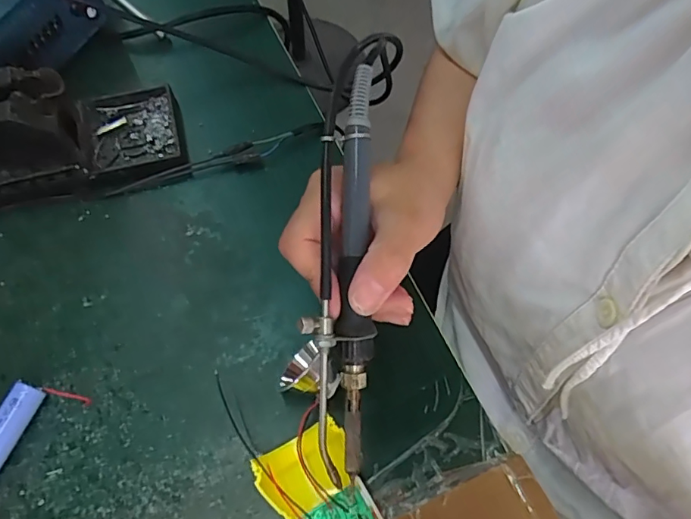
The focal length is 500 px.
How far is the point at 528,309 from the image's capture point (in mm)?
266

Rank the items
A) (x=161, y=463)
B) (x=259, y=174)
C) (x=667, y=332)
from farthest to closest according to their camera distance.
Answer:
(x=259, y=174), (x=161, y=463), (x=667, y=332)

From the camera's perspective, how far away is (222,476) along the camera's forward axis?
291mm

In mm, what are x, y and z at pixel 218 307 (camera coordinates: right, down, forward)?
(-85, 32, 336)

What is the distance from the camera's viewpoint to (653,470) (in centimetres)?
23.2

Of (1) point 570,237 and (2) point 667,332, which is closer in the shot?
(2) point 667,332

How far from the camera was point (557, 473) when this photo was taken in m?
0.358

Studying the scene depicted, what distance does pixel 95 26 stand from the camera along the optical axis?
395 millimetres

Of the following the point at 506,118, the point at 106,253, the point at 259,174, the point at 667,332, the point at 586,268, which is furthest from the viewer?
the point at 259,174

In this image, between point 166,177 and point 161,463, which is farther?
point 166,177

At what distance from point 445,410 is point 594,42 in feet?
0.696

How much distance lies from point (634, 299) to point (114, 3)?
395mm

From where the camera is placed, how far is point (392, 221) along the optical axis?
0.824ft

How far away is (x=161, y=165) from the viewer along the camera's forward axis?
0.367m

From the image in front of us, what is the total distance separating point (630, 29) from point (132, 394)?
0.317 meters

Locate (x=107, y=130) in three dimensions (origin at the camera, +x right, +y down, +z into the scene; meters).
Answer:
(-0.178, -0.096, 0.377)

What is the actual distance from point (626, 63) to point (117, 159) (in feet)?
1.063

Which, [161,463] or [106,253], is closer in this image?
[161,463]

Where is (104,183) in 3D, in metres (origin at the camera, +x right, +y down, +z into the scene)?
(-0.171, -0.054, 0.359)

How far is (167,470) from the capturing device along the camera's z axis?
291mm

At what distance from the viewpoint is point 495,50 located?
0.258 meters

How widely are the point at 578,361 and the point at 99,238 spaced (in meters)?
0.308

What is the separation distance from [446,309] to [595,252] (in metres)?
0.182
